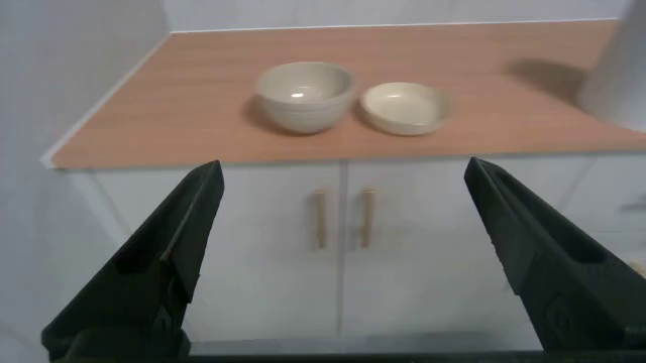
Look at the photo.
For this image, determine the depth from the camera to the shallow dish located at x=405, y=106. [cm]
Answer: 54.7 centimeters
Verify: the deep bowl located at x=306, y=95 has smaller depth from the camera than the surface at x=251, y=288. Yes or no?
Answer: Yes
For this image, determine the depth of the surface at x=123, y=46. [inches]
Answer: 24.9 inches
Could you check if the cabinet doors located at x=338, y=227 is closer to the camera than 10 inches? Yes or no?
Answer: No
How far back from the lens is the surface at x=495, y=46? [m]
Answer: 0.804 meters
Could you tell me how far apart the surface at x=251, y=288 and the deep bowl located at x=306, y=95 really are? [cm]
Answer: 45.7 centimeters
